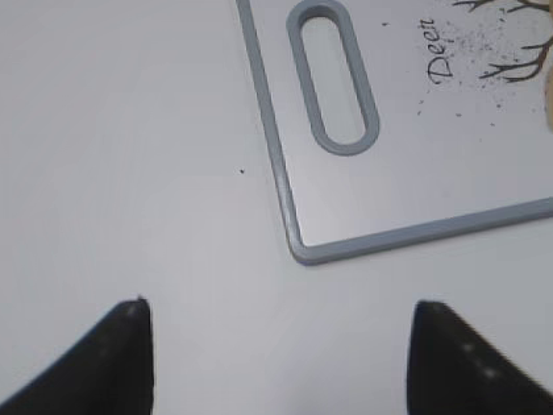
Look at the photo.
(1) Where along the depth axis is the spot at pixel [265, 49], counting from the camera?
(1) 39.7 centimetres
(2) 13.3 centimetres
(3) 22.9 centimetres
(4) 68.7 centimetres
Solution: (1) 39.7 centimetres
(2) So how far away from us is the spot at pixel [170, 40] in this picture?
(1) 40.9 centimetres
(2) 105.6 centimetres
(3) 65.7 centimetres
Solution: (1) 40.9 centimetres
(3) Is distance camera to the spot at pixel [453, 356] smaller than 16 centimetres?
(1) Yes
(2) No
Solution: (1) Yes
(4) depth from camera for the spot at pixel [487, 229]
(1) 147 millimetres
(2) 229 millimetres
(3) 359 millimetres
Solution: (3) 359 millimetres
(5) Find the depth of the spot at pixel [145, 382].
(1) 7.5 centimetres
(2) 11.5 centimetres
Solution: (2) 11.5 centimetres
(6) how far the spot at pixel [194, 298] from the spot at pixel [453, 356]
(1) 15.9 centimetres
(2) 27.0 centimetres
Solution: (2) 27.0 centimetres
